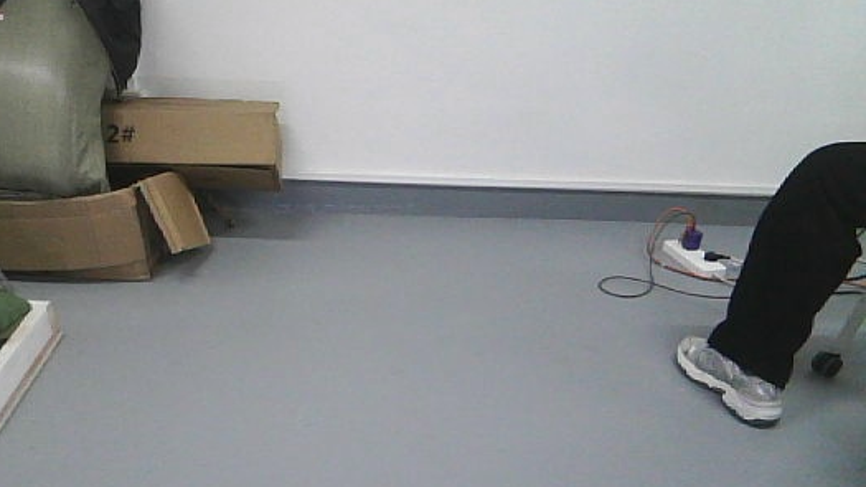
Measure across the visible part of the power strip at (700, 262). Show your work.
Real size ≈ 19.1 cm
Edge pixels: (663, 248), (726, 272)
Apparent size = √((726 - 663)² + (272 - 248)²) = 67 px
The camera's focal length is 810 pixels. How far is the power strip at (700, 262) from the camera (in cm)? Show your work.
Depth = focal length × real size / apparent size = 810 × 19.1 / 67 = 230.9 cm
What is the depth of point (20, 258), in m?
2.201
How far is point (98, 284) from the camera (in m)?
2.243
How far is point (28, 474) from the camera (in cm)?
154.8
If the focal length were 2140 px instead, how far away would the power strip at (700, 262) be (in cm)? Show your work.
Depth = focal length × real size / apparent size = 2140 × 19.1 / 67 = 610.1 cm
